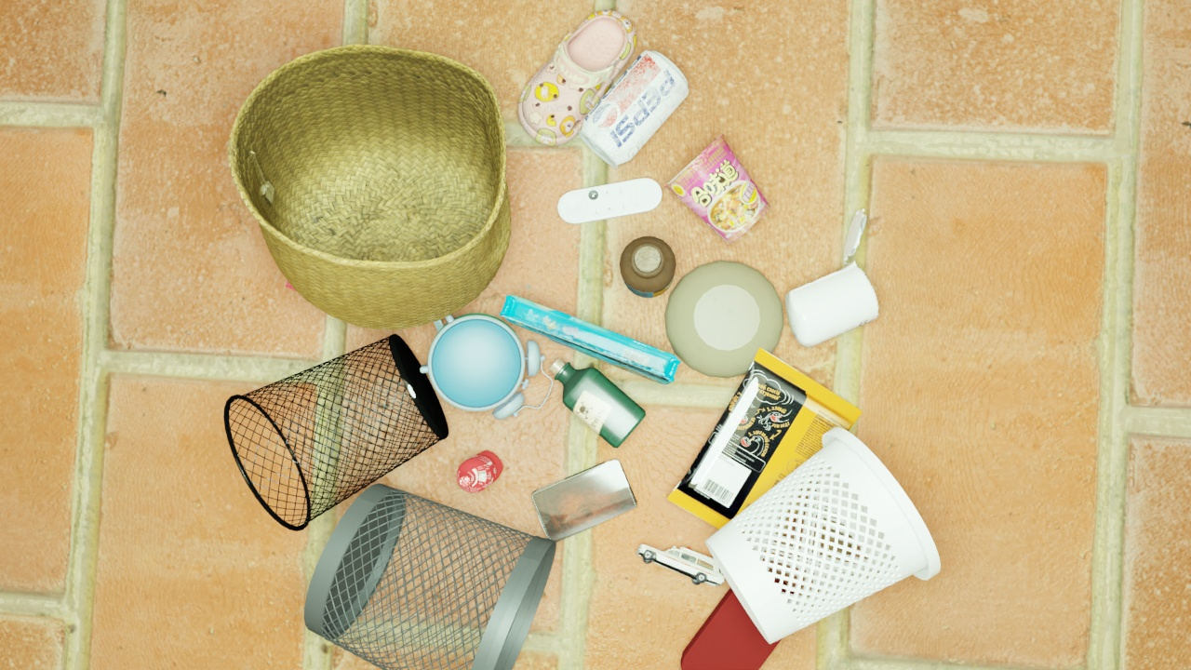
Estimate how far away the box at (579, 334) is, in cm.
106.5
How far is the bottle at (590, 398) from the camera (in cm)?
108.0
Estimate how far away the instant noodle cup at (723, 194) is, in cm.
106.4
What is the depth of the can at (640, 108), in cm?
107.6
